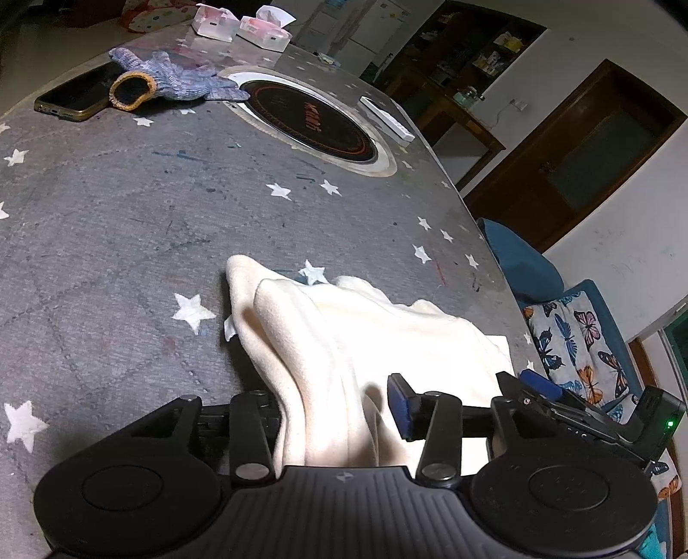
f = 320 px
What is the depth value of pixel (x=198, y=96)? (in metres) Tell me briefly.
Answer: From the viewpoint of this photo, pixel (x=198, y=96) is 0.252 metres away.
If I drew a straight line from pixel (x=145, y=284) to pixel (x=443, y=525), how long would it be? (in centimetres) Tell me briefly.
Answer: The straight-line distance between pixel (x=145, y=284) and pixel (x=443, y=525) is 16.9 centimetres.
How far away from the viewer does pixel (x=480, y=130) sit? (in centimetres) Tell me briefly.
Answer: Pixel (x=480, y=130) lies at roughly 198.0 centimetres from the camera.
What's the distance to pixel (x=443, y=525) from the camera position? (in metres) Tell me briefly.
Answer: The distance from the camera to pixel (x=443, y=525) is 0.045 metres.
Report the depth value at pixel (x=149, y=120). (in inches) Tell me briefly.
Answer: Pixel (x=149, y=120) appears at a camera distance of 8.5 inches.
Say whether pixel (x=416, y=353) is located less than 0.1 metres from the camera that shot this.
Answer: no
